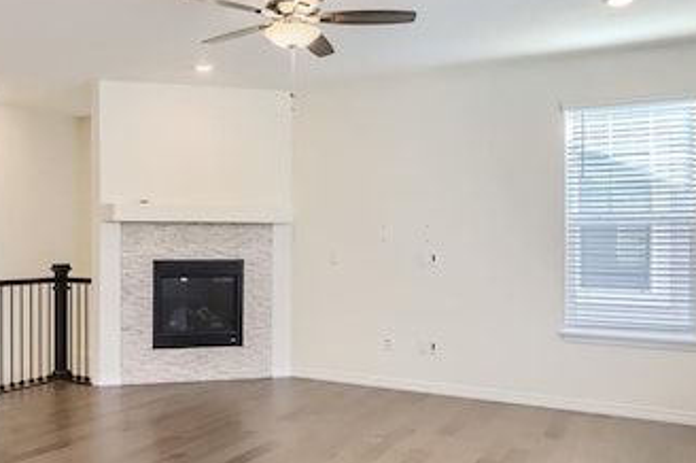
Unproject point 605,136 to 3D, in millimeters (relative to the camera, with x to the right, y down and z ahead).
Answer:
(1906, -702, 5213)

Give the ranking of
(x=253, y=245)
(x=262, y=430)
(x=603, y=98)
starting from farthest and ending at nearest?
(x=253, y=245)
(x=603, y=98)
(x=262, y=430)

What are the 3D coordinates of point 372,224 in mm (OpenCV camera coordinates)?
(196, -62, 5951)

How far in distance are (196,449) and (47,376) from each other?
2724 millimetres

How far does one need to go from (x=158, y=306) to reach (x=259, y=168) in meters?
1.60

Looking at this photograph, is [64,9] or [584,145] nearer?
[64,9]

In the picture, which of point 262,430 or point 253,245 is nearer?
point 262,430

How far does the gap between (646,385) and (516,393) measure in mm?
916

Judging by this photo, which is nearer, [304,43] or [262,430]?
[304,43]

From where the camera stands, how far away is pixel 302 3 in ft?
10.9

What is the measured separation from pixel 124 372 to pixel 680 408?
4.41 meters

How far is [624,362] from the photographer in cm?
511

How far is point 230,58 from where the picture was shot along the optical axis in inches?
199

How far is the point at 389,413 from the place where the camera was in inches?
195

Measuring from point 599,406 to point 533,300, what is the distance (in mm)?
911

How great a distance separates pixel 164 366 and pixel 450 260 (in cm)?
271

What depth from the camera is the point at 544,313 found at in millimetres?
5347

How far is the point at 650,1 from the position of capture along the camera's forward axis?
411 centimetres

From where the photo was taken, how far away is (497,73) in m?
5.51

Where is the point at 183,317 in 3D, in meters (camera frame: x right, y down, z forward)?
(-1.52, 0.79, 5.90)

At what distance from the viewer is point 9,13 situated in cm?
387

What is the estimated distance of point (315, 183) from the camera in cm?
619

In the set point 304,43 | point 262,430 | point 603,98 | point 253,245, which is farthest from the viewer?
point 253,245
